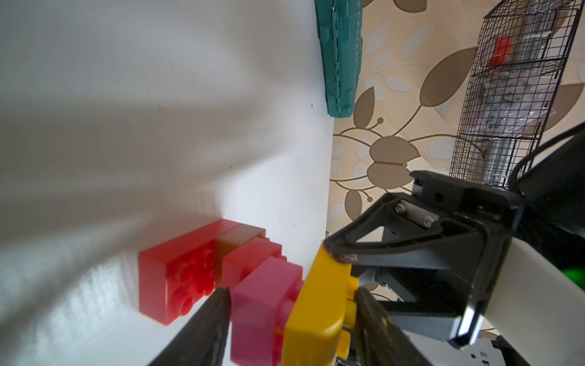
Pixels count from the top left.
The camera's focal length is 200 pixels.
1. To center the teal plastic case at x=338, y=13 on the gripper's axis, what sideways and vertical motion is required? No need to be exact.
You'd move 7 centimeters to the right and 16 centimeters up.
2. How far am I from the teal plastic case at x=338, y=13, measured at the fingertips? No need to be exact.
The gap is 35 centimeters.
